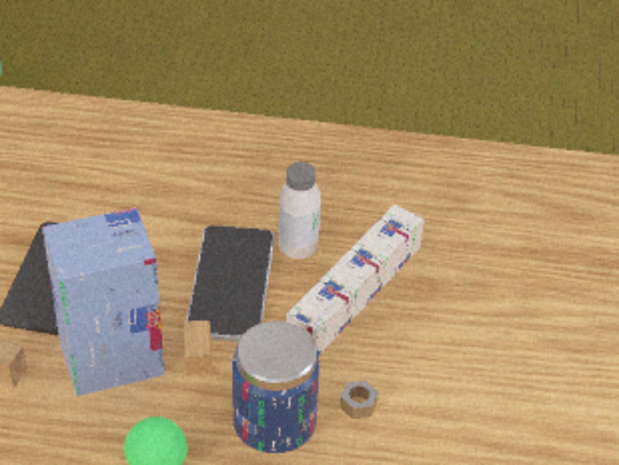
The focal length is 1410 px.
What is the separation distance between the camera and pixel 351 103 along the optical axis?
9.711 feet

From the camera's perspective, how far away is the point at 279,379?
122.7 centimetres

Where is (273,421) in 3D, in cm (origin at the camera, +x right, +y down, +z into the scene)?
(-3.3, 17.1, 126.1)

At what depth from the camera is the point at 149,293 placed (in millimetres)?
1279

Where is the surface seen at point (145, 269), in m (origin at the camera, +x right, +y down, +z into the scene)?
(-0.147, 0.033, 1.256)

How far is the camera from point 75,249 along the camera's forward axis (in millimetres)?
1255

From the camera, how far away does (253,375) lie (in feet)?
4.037

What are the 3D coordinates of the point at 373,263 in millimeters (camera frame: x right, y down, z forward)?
(65, 32, 1422)

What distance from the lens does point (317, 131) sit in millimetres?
1633

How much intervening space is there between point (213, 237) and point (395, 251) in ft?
0.645

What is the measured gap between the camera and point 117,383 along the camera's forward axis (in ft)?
4.426

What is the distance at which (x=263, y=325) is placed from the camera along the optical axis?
4.171ft

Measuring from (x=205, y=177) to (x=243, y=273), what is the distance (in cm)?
16.2

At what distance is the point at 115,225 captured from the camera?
1278 mm
